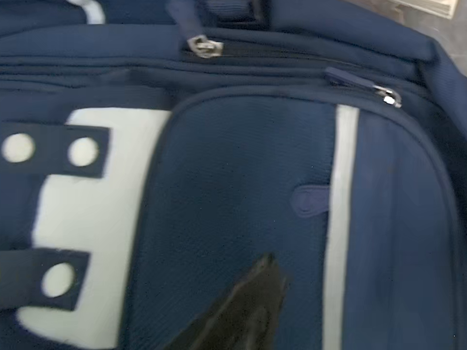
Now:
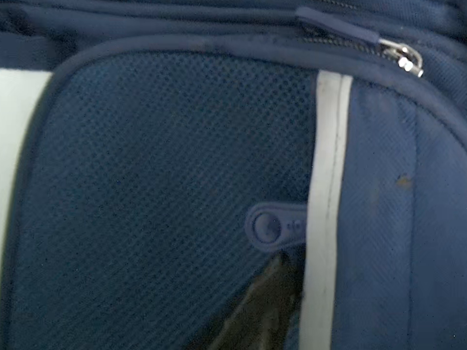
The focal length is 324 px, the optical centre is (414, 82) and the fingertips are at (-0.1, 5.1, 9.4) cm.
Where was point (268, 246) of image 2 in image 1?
[306, 213]
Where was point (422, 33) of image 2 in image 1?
[400, 81]
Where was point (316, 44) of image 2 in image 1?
[337, 89]
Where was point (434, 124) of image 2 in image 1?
[406, 135]
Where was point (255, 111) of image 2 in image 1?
[299, 131]
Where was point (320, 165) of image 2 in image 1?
[339, 161]
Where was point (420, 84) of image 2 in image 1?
[398, 112]
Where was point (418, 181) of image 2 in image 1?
[397, 169]
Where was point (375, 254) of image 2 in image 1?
[372, 213]
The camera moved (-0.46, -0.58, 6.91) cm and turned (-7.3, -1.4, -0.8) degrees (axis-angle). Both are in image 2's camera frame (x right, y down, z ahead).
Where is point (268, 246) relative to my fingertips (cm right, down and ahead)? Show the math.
Same point in image 1: (306, 213)
Lens distortion: small
Corrected for the turn = (306, 213) rotated by (7.3, 1.4, 0.8) degrees = (318, 165)
Disparity in y = 165 - 246 = -81 px
Pixels from centre = 165 - 82 = 83 px
Depth = (focal length * move down - pixels from centre * move ahead) / disparity = (324 * (-0.58) - 83 * 6.91) / (-81) = (-187.92 - 573.53) / (-81) = -761.45 / (-81) = 9.4 cm
Right of the camera ~ -4.2 cm
Down from the camera ~ 4.5 cm
From the fingertips = (right, down, depth) - fingertips = (-4.2, 4.5, 9.4) - (-0.1, 5.1, 9.4) = (-4.1, -0.6, 0.0) cm
Between the fingers? maybe
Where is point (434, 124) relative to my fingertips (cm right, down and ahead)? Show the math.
Same point in image 1: (406, 135)
Lens distortion: small, but non-square pixels can throw off triangulation
Depth by eye ~ 8.6 cm
Right of the camera = (x - centre x) * depth / focal length = (434 - 414) * 8.6 / 324 = 0.5 cm
Down from the camera = (y - centre y) * depth / focal length = (124 - 82) * 8.6 / 324 = 1.1 cm
From the fingertips = (right, down, depth) - fingertips = (0.5, 1.1, 8.6) - (-0.1, 5.1, 9.4) = (0.6, -4.0, -0.8) cm
Between the fingers? no
